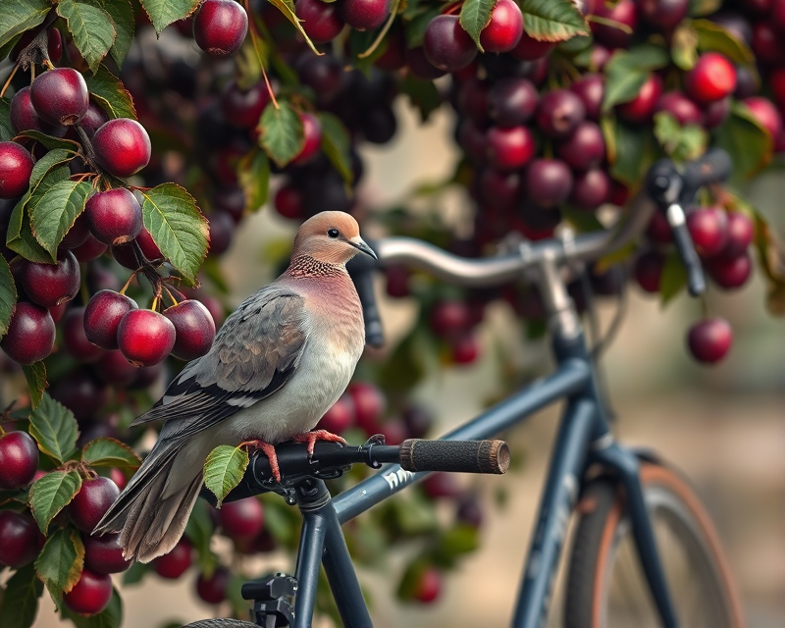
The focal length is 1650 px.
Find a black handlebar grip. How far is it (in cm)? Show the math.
Location: (454, 455)
Opposite edges: (400, 454), (508, 457)
Apparent size = √((508 - 400)² + (457 - 454)²) = 108 px
Real size ≈ 8.0 cm
Distance from the camera = focal length × real size / apparent size = 1650 × 8.0 / 108 = 122.2 cm
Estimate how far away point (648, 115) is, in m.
1.857
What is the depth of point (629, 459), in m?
1.898
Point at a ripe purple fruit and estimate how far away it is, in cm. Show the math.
Location: (191, 329)
Opposite edges: (187, 299), (194, 358)
Apparent size = √((194 - 187)² + (358 - 299)²) = 59 px
Real size ≈ 4.6 cm
Distance from the camera = focal length × real size / apparent size = 1650 × 4.6 / 59 = 128.6 cm
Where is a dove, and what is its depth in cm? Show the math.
Location: (249, 385)
Opposite edges: (123, 552), (364, 243)
Apparent size = √((364 - 123)² + (552 - 243)²) = 392 px
Real size ≈ 30.9 cm
Distance from the camera = focal length × real size / apparent size = 1650 × 30.9 / 392 = 130.1 cm
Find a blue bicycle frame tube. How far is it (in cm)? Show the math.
Location: (468, 431)
Opposite edges: (337, 511), (588, 366)
Apparent size = √((588 - 337)² + (511 - 366)²) = 290 px
Real size ≈ 29.4 cm
Distance from the camera = focal length × real size / apparent size = 1650 × 29.4 / 290 = 167.3 cm
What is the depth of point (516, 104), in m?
1.738
